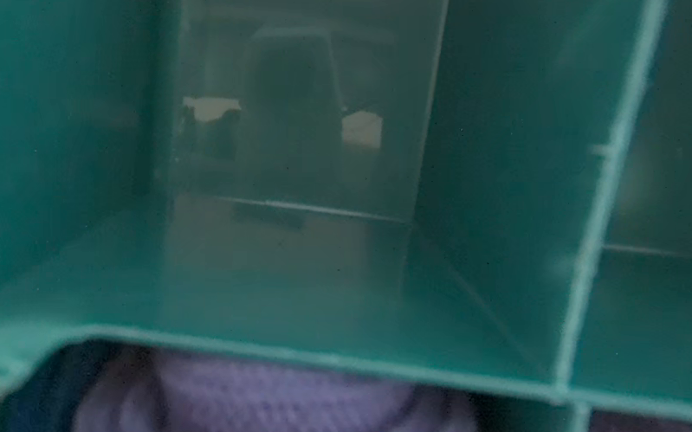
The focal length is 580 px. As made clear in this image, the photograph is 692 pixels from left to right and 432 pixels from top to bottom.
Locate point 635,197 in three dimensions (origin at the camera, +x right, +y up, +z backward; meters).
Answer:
(0.055, 0.003, -0.130)

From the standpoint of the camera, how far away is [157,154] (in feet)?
0.378

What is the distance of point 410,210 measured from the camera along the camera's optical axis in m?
0.124

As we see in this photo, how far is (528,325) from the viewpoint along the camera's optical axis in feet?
0.219

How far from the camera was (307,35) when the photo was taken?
116 millimetres

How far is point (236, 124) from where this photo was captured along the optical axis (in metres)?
0.118

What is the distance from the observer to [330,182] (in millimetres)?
122

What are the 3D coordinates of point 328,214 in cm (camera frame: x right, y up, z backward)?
(-0.4, 0.0, -12.2)

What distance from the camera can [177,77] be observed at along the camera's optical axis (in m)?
0.113

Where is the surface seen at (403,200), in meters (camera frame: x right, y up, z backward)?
(0.011, 0.003, -0.124)

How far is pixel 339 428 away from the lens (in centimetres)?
6.0

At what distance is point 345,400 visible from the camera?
0.061 metres
